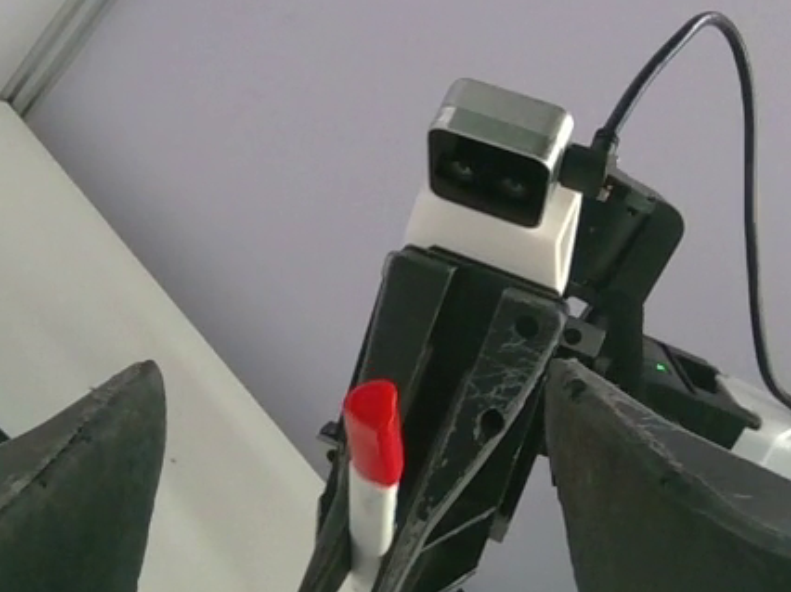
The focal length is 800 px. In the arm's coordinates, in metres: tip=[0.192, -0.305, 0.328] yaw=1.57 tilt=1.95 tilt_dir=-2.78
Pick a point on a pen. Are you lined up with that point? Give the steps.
Pen: pixel (374, 459)
Spot straight below the gripper: below the picture
Gap right in the picture ≈ 0.028 m
Gap up in the picture ≈ 0.031 m
Picture right, in the arm's axes = (cos(yaw), sin(yaw)) = (cos(1.57), sin(1.57)) = (0.001, 1.000)
Picture up, in the arm's axes = (-sin(yaw), cos(yaw)) = (-1.000, 0.001)
Move = gap right × picture right + gap up × picture up = 0.028 × (0.001, 1.000) + 0.031 × (-1.000, 0.001) = (-0.031, 0.028) m
Goal = tip + move = (0.192, -0.305) + (-0.031, 0.028) = (0.161, -0.277) m
Length of the move = √((-0.031)² + 0.028²) = 0.042 m
Lined up (within 0.02 m)? 0.042 ≥ 0.02, so no
